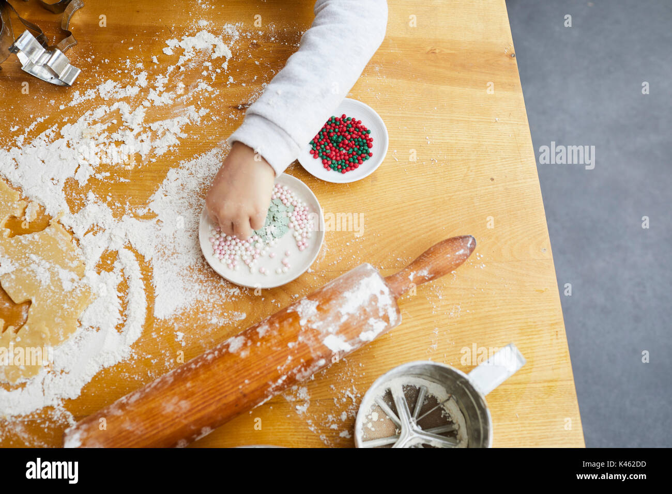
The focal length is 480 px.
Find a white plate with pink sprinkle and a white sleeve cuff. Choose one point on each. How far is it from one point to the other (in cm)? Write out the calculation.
White plate with pink sprinkle: at (269, 241), depth ≈ 47.1 cm
White sleeve cuff: at (266, 141), depth ≈ 43.3 cm
Difference across the image ≈ 8.9 cm
Depth difference = 47.1 − 43.3 = 3.8 cm
Straight-line distance = √(difference across the image² + depth difference²) = √(8.9² + 3.8²) = 9.7 cm
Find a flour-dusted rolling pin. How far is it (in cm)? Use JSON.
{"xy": [266, 356], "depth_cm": 39.5}
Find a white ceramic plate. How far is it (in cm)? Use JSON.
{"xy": [280, 247], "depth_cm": 47.1}
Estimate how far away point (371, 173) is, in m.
0.506
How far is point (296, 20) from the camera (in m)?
0.552
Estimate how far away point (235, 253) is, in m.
0.462
